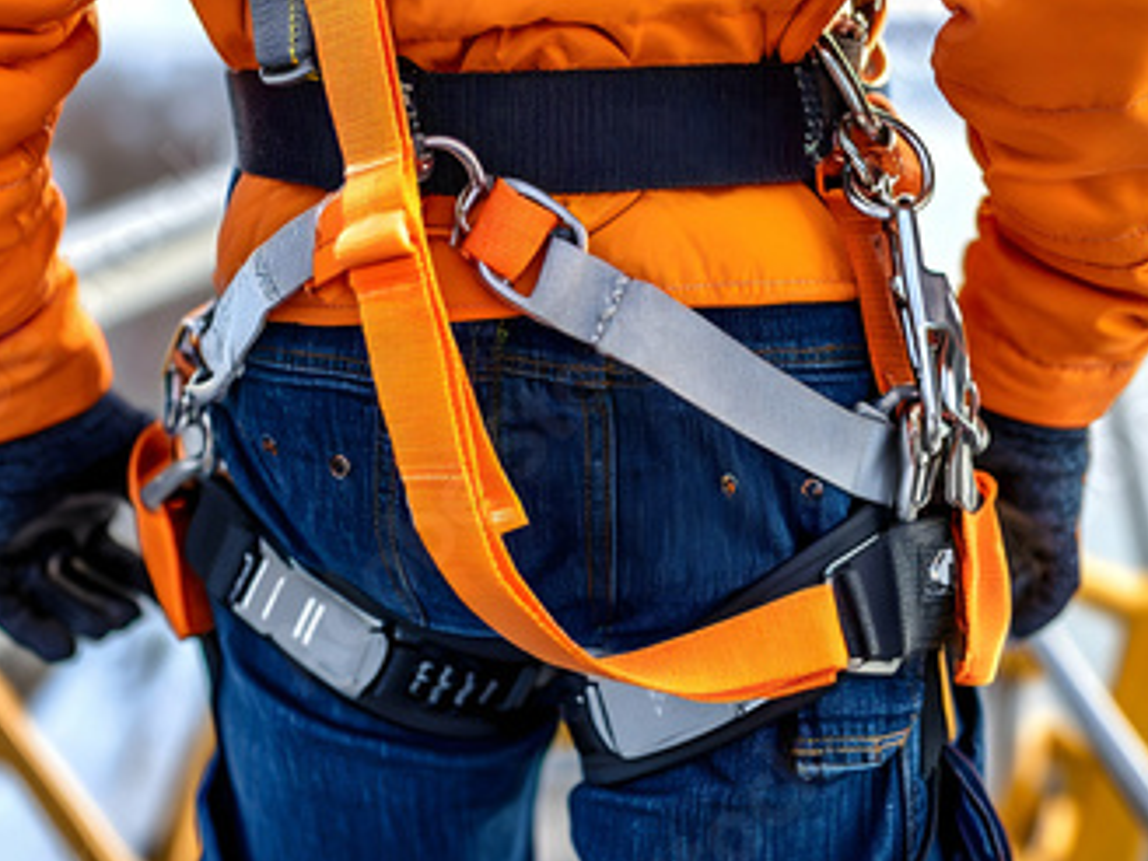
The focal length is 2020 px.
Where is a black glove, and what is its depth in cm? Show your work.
Position in the image: (54, 530)
Edge pixels: (43, 656), (71, 418)
Span in the image = √((71 − 43)² + (656 − 418)²) = 240 px
Physical span ≈ 13.7 cm
Depth = focal length × physical span / span in the image = 2020 × 13.7 / 240 = 115.3 cm
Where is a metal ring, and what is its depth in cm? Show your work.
Position in the image: (470, 180)
Edge pixels: (453, 138), (467, 232)
Span in the image = √((467 − 453)² + (232 − 138)²) = 95 px
Physical span ≈ 4.2 cm
Depth = focal length × physical span / span in the image = 2020 × 4.2 / 95 = 89.3 cm
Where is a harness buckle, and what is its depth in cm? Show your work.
Position in the image: (183, 411)
Edge pixels: (159, 509), (197, 309)
Span in the image = √((197 − 159)² + (509 − 309)²) = 204 px
Physical span ≈ 10.4 cm
Depth = focal length × physical span / span in the image = 2020 × 10.4 / 204 = 103.0 cm
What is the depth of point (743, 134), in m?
0.896
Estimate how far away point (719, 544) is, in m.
0.905
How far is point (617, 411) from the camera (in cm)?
89.5
